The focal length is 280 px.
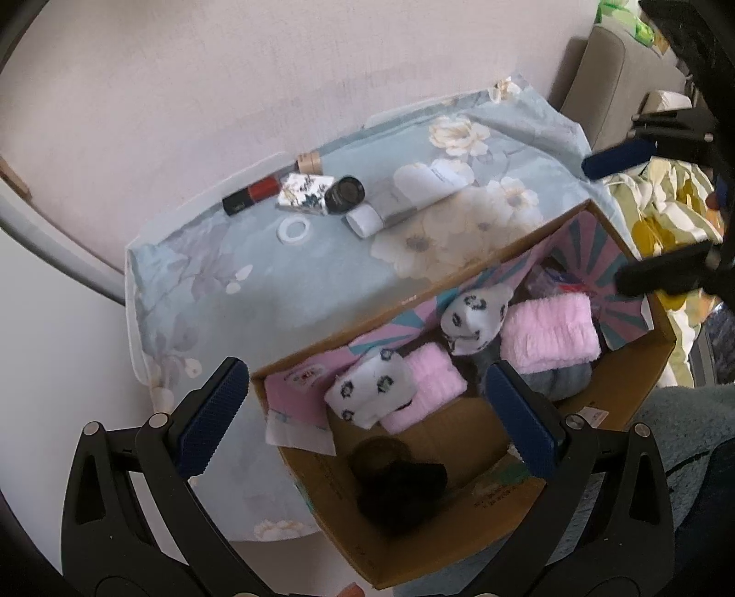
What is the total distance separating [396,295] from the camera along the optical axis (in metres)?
0.292

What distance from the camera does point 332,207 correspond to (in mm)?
320

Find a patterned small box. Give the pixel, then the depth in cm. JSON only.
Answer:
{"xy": [306, 193], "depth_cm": 32.6}

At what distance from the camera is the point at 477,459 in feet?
0.720

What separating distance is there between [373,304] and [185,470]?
0.807 ft

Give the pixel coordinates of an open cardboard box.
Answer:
(634,381)

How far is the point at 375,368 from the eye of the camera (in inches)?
8.45

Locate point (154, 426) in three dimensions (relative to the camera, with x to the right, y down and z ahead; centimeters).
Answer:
(-6.4, 3.8, 6.1)

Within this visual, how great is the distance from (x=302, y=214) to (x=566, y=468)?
346 mm

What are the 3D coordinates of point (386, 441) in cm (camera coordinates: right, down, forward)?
(1.7, 12.5, 23.0)

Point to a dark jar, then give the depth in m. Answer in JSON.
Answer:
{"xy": [345, 193], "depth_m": 0.313}

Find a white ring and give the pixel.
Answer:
[294, 229]

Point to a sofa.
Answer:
(611,82)

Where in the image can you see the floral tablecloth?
[276, 284]

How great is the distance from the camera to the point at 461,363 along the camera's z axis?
25.7cm

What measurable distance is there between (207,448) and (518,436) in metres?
0.104

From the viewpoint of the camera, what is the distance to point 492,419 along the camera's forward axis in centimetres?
23.5

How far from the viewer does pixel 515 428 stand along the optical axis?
82 millimetres

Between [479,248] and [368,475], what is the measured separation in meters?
0.265

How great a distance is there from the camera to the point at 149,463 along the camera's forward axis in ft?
0.153
